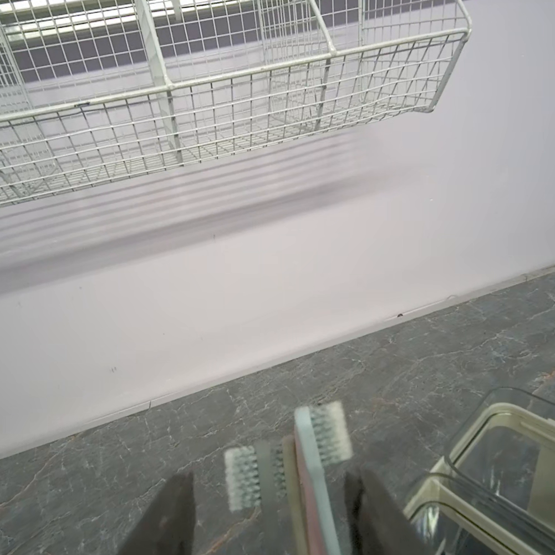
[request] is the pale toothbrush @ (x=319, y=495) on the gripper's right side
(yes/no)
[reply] yes
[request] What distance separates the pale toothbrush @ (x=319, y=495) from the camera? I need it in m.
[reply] 0.088 m
